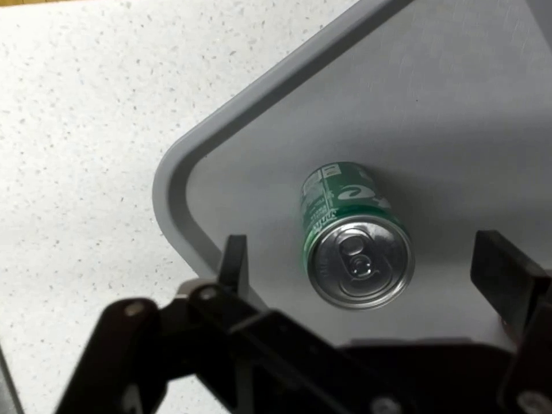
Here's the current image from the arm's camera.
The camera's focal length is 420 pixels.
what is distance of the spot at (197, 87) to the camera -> 11.3 inches
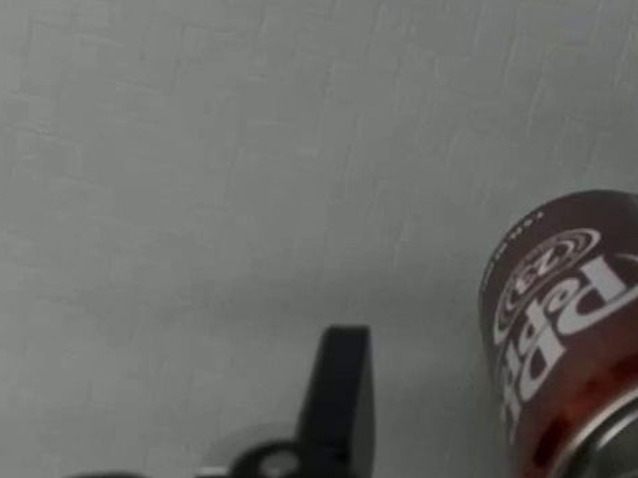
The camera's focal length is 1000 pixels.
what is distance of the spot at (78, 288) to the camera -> 9.9 inches
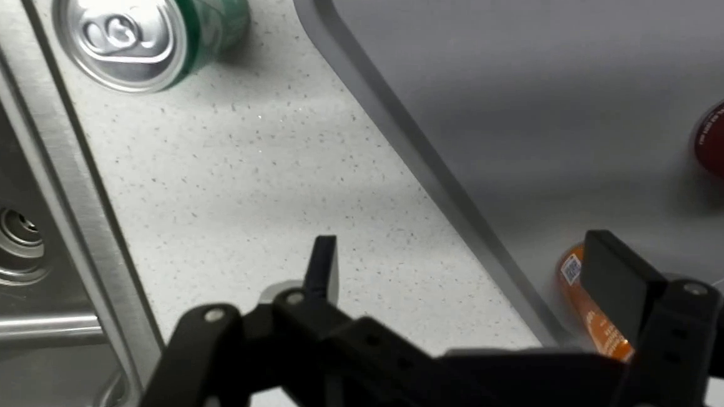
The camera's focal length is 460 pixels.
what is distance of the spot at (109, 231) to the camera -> 13.8 inches
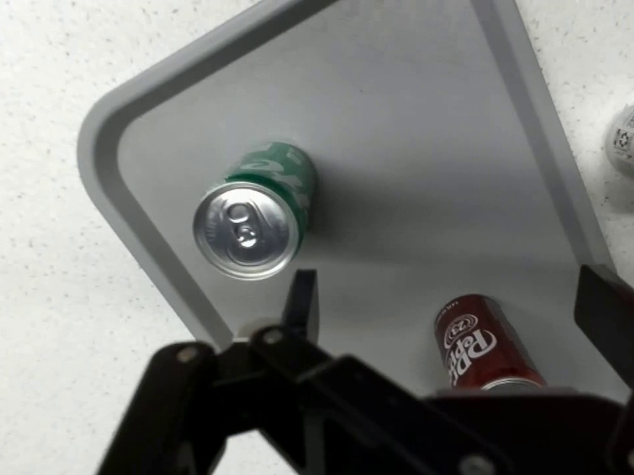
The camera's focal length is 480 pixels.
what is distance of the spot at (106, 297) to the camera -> 15.5 inches
